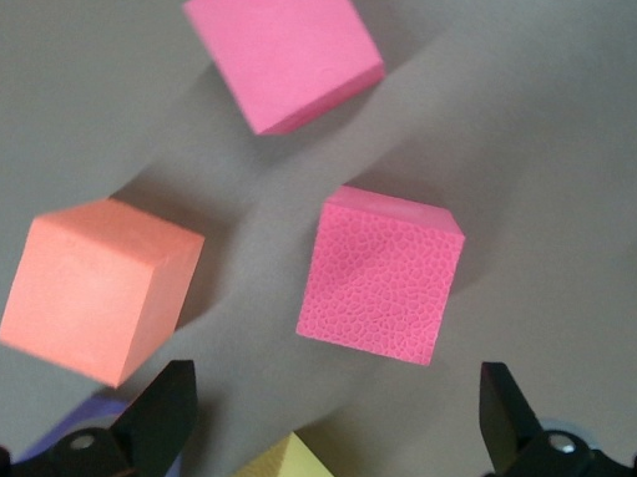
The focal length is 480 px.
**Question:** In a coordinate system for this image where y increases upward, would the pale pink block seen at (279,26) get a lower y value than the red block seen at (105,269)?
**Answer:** No

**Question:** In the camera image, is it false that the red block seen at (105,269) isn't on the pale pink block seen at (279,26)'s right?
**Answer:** No

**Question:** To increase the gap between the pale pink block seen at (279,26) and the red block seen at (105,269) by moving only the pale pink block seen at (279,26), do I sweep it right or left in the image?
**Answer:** Right

